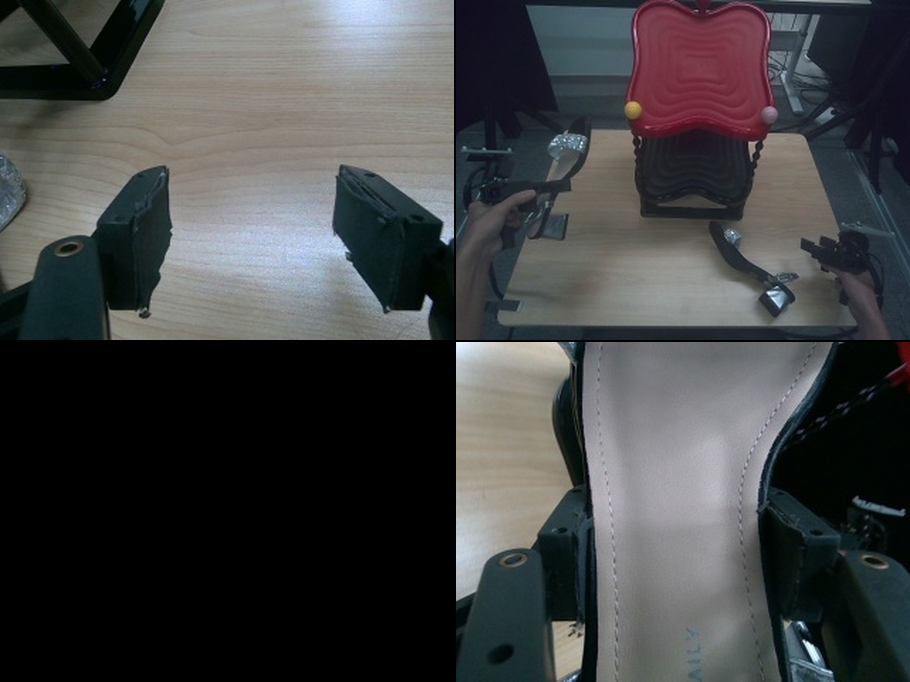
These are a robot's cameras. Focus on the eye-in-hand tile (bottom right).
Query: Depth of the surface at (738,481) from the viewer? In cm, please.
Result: Looks like 9.4 centimetres.
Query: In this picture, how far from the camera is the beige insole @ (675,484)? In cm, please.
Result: Roughly 9.1 centimetres.
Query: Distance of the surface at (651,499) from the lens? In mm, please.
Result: It's roughly 90 millimetres from the lens.
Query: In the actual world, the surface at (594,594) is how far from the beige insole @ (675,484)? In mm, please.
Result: approx 39 millimetres
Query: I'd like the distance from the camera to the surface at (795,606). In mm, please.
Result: About 82 millimetres.
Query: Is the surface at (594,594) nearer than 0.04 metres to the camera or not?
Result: no
